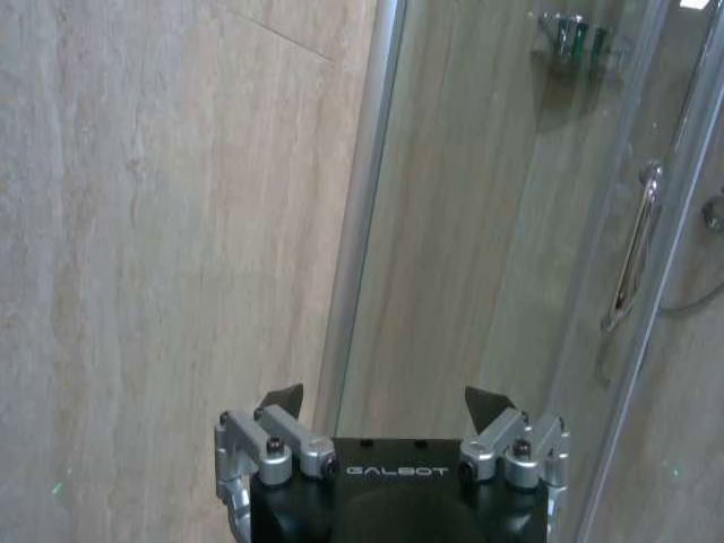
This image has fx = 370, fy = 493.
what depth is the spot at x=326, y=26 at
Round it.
0.56 m

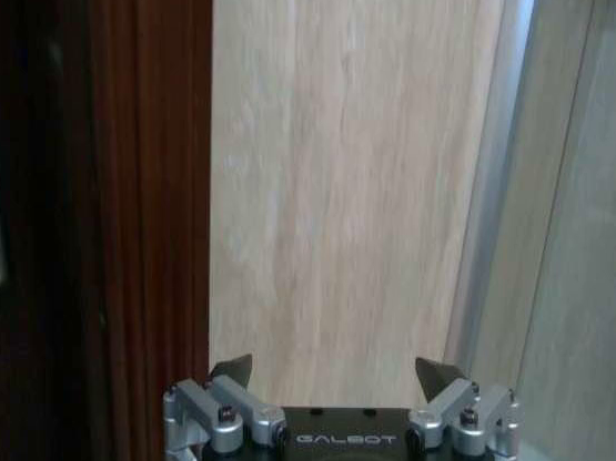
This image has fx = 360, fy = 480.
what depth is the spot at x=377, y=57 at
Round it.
0.36 m

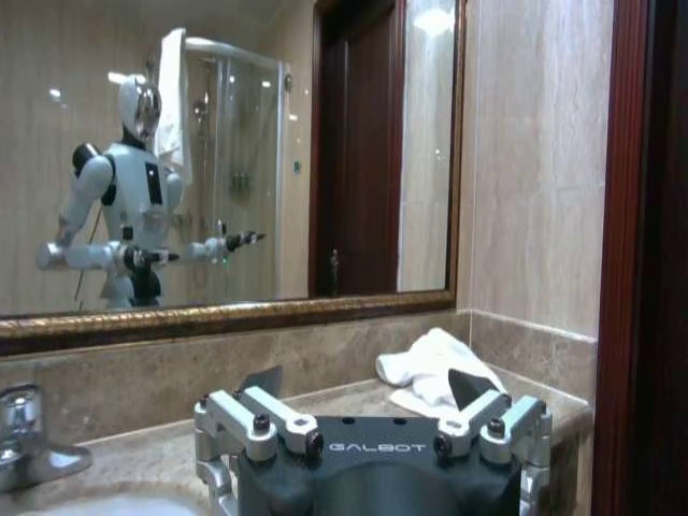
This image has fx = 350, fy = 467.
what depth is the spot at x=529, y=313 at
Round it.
0.99 m

